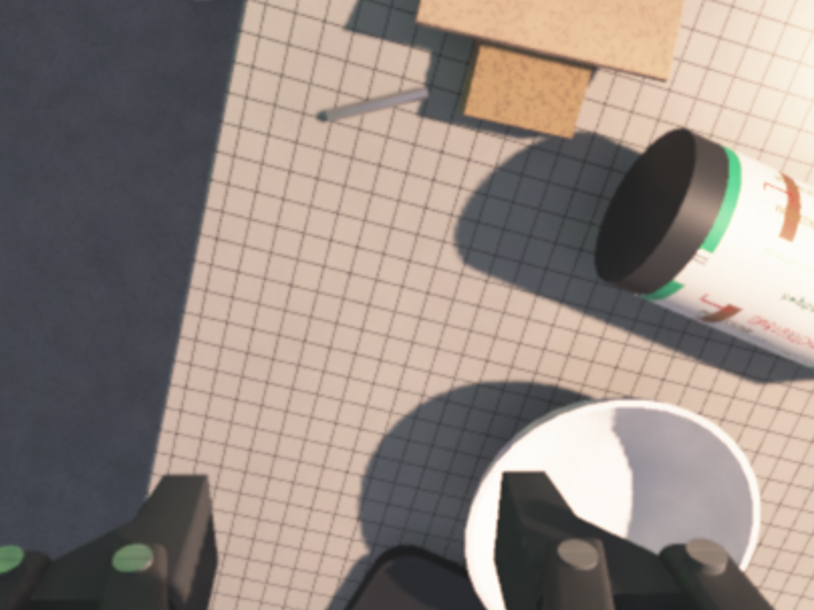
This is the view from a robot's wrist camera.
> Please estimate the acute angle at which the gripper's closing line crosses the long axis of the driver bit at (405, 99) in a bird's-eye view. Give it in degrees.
12
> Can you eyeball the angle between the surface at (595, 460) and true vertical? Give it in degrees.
90
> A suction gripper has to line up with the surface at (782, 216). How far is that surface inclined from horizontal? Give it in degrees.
30
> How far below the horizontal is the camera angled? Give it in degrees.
74
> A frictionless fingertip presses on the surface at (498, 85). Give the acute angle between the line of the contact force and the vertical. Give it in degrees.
0
